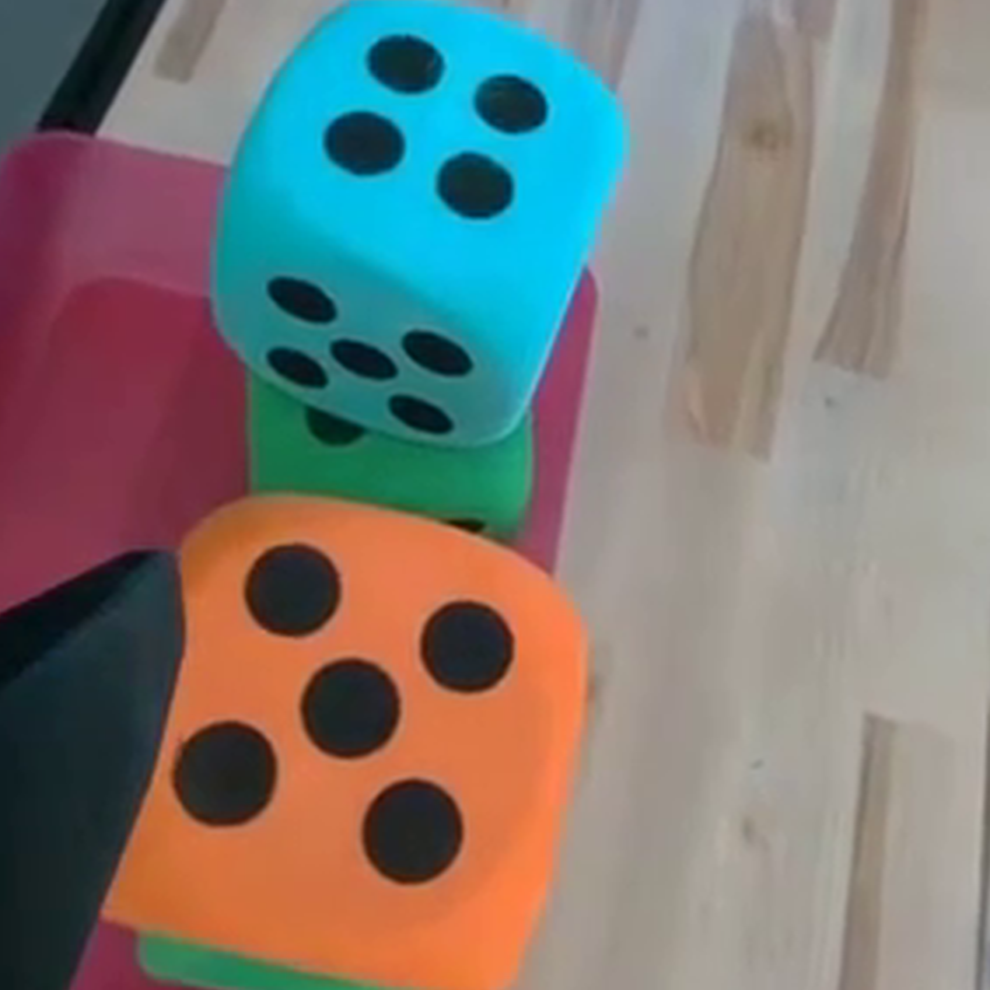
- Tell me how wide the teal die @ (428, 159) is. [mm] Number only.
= 78
